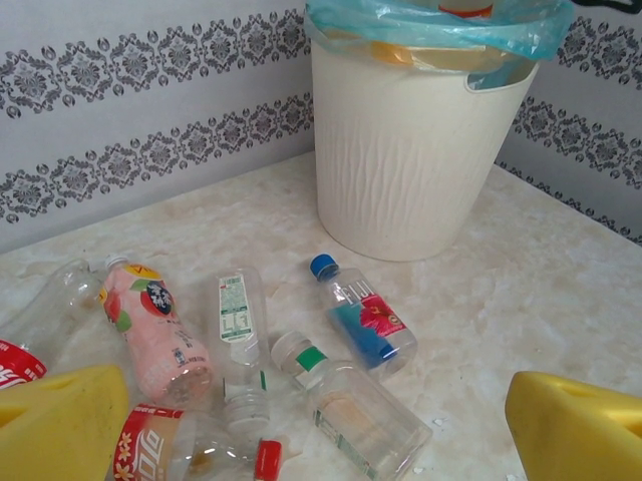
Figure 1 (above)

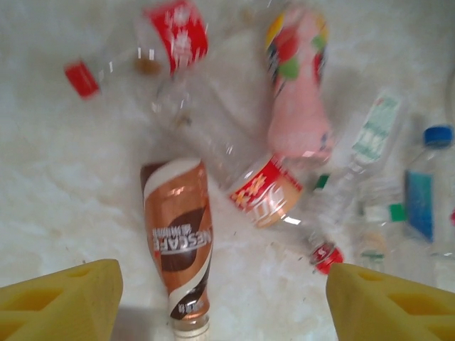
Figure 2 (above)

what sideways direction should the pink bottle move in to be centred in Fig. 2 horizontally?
left
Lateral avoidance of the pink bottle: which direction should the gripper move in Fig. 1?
right
